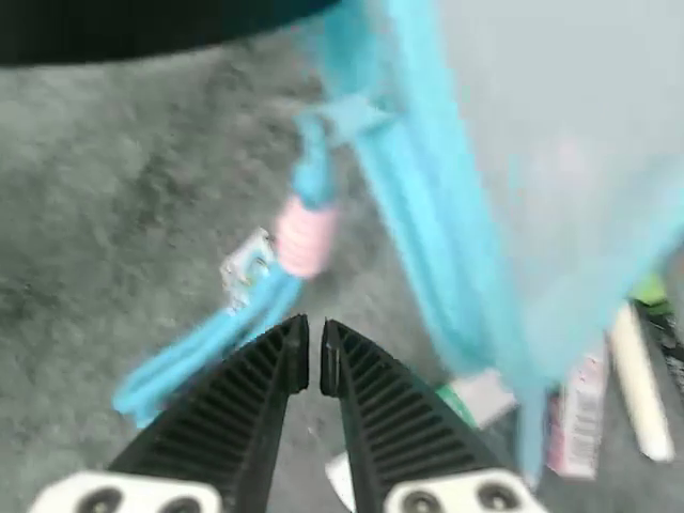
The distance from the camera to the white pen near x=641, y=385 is 0.208 metres.
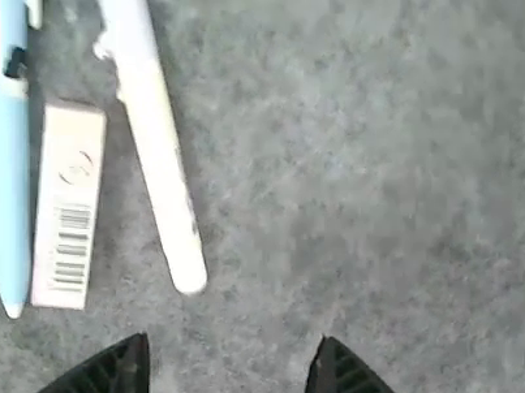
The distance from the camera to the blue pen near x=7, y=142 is 0.166 metres.
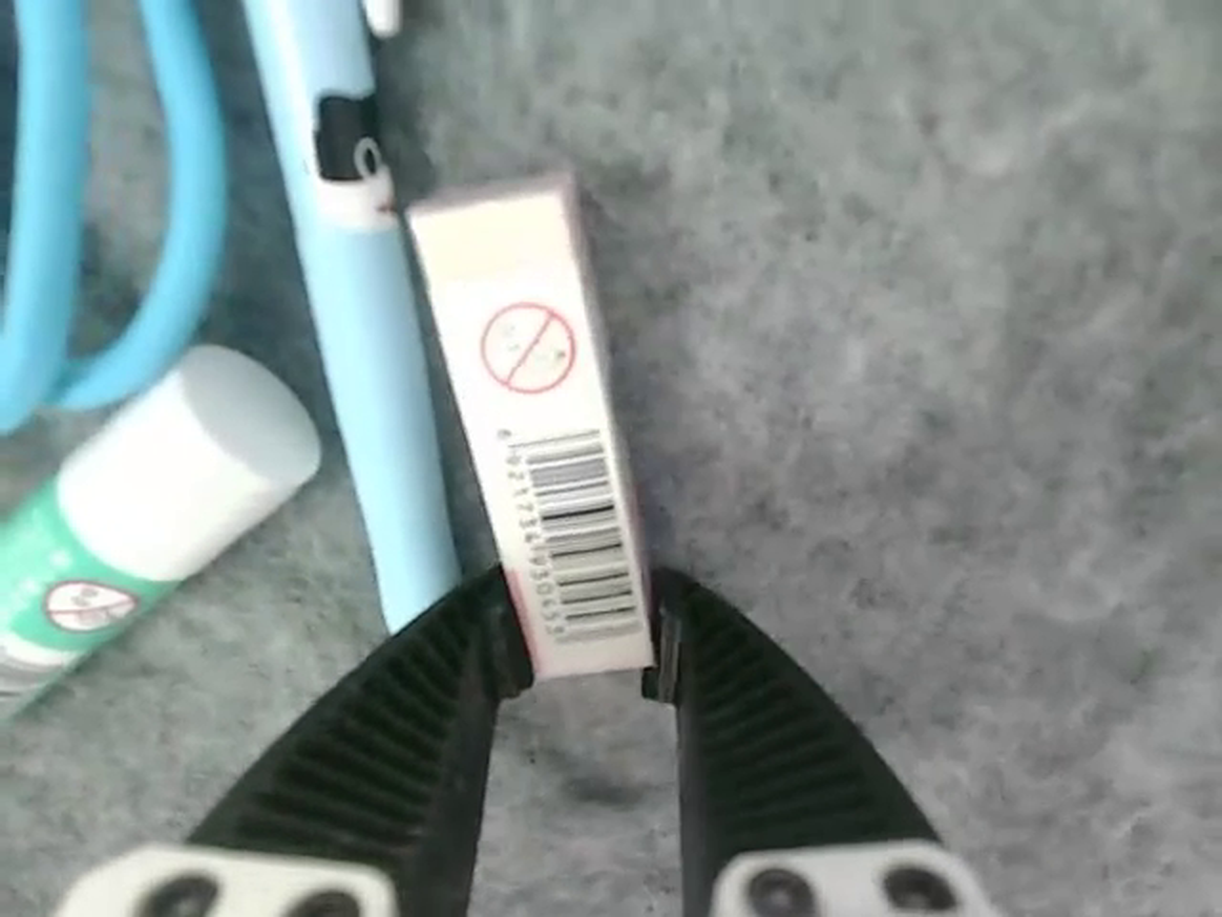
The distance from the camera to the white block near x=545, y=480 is 0.099 metres.
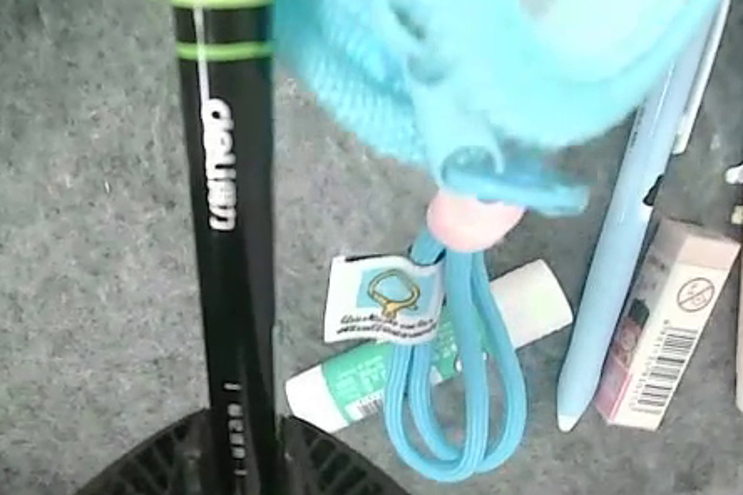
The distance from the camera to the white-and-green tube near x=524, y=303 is 0.202 metres.
